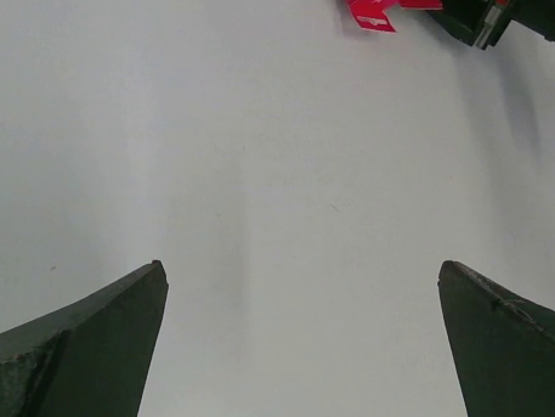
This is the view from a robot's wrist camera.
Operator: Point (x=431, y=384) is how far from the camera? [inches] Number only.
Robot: 14
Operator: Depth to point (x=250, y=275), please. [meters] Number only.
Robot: 0.32
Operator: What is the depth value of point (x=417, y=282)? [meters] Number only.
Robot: 0.37
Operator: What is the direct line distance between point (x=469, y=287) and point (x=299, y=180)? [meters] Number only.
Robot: 0.23
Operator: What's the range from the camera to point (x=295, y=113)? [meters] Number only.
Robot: 0.36
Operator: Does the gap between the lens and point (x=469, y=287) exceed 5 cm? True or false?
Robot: true
